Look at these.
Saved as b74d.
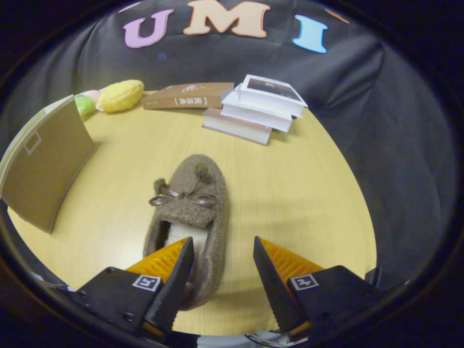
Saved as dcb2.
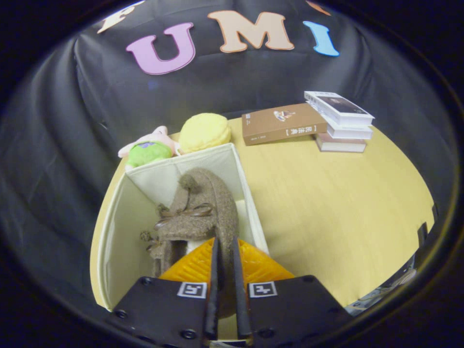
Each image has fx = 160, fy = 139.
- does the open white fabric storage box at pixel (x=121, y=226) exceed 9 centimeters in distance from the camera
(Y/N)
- Y
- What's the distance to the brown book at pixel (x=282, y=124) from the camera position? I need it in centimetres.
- 44.0 centimeters
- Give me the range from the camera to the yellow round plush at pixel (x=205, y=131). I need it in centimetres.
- 42.2 centimeters
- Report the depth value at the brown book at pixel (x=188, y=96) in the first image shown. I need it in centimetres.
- 35.1 centimeters
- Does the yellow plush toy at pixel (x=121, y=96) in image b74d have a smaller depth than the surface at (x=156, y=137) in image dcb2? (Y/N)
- Y
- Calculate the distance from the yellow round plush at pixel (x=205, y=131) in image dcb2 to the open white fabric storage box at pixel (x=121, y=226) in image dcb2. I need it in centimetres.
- 34.0 centimeters
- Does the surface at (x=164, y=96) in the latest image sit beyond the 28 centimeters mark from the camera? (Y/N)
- Y
